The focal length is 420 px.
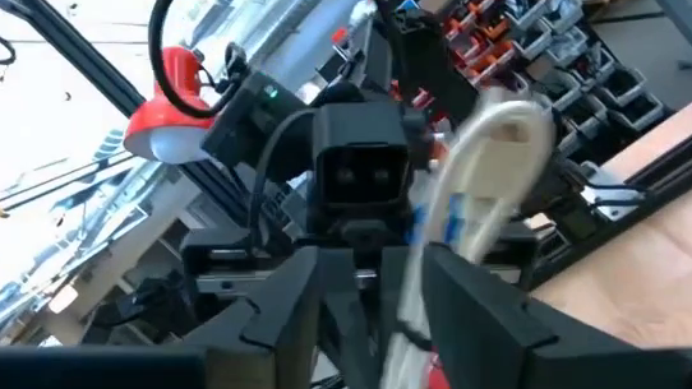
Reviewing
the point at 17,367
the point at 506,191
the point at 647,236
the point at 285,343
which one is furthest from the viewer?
the point at 647,236

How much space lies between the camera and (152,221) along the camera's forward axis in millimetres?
4565

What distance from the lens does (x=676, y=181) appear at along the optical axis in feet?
1.839

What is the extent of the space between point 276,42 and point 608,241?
4517 mm

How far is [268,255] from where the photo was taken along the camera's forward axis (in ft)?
0.745

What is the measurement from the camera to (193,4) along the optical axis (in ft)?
12.743

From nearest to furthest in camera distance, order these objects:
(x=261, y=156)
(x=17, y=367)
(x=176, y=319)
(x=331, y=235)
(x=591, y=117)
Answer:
(x=17, y=367) → (x=331, y=235) → (x=261, y=156) → (x=176, y=319) → (x=591, y=117)

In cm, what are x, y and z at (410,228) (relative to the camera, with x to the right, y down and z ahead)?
(3.4, 1.9, 22.5)

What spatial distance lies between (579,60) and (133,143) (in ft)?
7.170

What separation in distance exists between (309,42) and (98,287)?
11.830 feet

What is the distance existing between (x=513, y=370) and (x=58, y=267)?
17.186ft

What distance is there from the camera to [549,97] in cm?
211.9

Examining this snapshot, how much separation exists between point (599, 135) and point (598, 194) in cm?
173.1

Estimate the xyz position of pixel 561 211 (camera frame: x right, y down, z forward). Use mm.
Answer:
(310, 24, 609)

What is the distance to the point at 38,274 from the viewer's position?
416.9cm

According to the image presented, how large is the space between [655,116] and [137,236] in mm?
4653

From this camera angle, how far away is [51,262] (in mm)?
4215

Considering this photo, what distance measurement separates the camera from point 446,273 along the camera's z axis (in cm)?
8.7

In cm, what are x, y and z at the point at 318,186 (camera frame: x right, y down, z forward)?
(-1.5, -0.4, 21.4)

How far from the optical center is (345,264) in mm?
196

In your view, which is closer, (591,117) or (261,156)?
(261,156)

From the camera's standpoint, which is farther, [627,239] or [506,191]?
[627,239]
